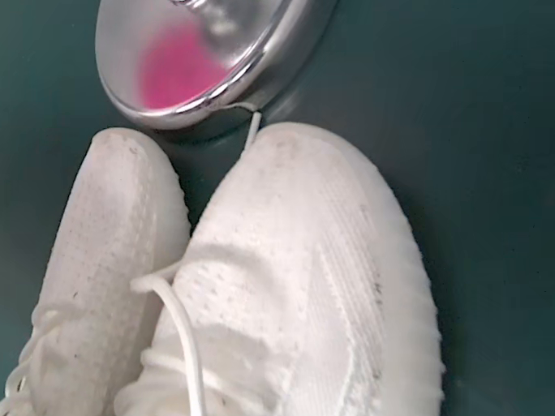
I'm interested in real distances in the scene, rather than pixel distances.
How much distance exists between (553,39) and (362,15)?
68 millimetres

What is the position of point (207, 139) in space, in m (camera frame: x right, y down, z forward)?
(-0.036, -0.032, 0.278)

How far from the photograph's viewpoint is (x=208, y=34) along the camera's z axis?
0.266m

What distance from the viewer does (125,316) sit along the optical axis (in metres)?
0.227

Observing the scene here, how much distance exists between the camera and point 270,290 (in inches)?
7.70

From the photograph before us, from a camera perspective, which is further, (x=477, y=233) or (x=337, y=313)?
(x=477, y=233)

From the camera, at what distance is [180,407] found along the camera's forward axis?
17.6 cm

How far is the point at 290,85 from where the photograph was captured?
0.261 meters

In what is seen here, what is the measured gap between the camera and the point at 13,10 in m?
0.412

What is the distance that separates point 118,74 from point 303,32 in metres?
0.103

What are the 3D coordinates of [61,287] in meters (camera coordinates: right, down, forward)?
(-0.098, 0.035, 0.237)

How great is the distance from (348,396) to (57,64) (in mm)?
288

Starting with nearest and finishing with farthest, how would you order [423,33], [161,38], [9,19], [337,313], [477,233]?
[337,313], [477,233], [423,33], [161,38], [9,19]

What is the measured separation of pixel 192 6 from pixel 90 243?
0.401ft

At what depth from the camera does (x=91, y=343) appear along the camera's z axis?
0.714 feet

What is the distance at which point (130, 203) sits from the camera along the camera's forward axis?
0.811 ft

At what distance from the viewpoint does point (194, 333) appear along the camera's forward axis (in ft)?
0.622

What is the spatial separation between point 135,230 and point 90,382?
6.5 cm

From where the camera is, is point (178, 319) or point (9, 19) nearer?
point (178, 319)

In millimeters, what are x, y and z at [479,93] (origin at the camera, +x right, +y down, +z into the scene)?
(65, -38, 224)

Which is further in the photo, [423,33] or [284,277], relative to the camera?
[423,33]

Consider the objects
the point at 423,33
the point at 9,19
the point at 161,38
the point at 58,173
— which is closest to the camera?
the point at 423,33
